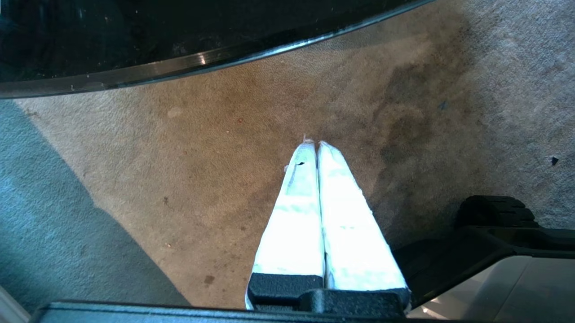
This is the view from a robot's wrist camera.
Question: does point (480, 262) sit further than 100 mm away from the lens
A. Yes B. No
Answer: A.

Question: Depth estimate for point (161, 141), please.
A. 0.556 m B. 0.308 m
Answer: A.

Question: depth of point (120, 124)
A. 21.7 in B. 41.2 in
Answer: A.

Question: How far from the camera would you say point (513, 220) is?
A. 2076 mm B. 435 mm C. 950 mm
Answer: B.

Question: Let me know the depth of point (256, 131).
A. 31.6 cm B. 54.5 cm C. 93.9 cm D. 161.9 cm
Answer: B.

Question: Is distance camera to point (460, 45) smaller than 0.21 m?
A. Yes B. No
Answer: B.

